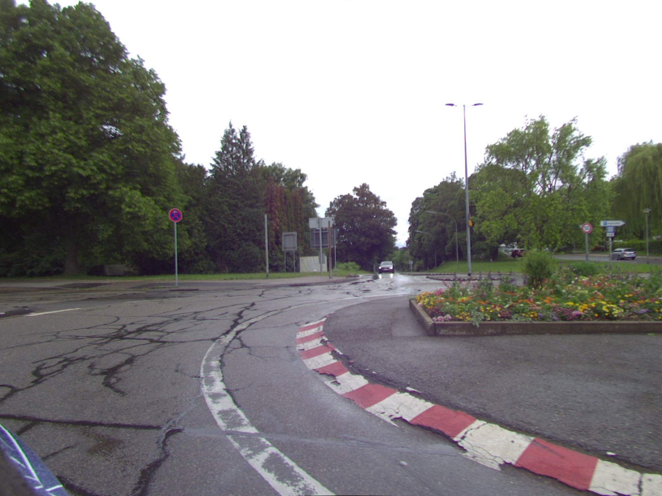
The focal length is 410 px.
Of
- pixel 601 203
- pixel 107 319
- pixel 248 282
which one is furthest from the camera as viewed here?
pixel 601 203

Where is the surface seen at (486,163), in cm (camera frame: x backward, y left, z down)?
(-4615, -1770, -935)

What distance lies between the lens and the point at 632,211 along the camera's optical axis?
175 feet

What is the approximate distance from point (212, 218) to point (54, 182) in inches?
602

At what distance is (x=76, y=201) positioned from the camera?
22.3 m

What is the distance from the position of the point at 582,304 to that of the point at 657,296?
131cm

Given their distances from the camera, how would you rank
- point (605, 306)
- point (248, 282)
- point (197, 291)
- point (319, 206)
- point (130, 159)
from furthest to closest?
point (319, 206) > point (130, 159) > point (248, 282) > point (197, 291) > point (605, 306)

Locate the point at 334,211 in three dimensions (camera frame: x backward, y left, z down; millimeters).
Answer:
(-78675, -698, -6794)

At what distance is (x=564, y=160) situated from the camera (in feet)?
142

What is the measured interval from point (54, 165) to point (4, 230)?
9496mm

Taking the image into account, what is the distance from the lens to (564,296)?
22.4 feet

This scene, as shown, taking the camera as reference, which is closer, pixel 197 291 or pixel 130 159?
pixel 197 291

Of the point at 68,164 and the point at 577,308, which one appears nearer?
the point at 577,308

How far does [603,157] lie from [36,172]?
50.8 m

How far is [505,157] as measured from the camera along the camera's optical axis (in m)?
43.9

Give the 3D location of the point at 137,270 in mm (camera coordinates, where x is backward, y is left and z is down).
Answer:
(-37820, 17326, 2007)

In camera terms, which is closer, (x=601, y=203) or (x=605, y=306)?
(x=605, y=306)

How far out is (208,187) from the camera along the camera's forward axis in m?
37.1

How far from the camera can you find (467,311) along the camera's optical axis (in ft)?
21.0

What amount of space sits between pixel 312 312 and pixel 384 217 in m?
70.7

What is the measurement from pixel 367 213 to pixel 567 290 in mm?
69570

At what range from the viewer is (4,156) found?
20.2 m

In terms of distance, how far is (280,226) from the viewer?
39815 millimetres
